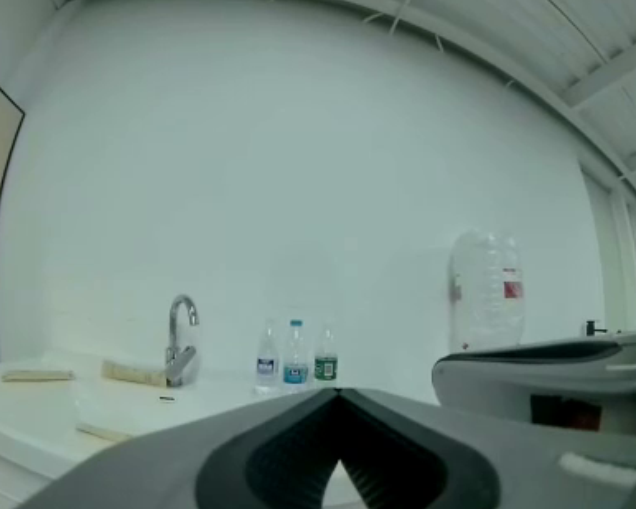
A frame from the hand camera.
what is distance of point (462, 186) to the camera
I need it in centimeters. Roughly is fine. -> 104
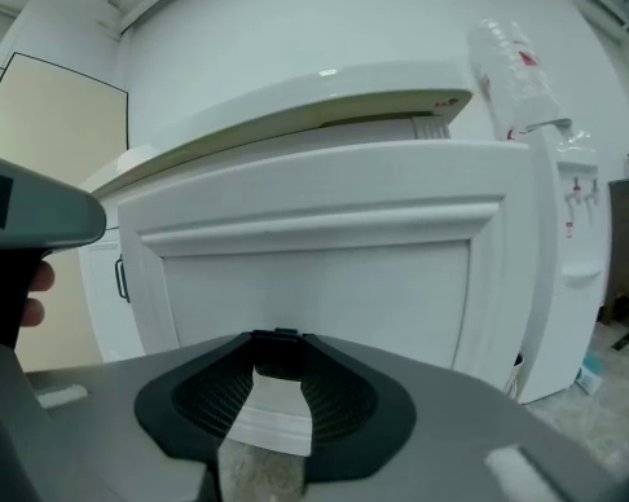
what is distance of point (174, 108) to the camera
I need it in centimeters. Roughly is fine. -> 74
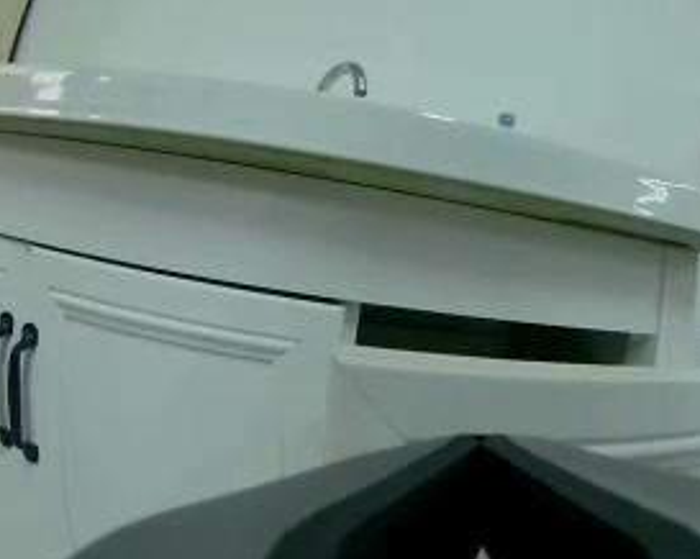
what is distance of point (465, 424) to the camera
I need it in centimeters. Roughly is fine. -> 14
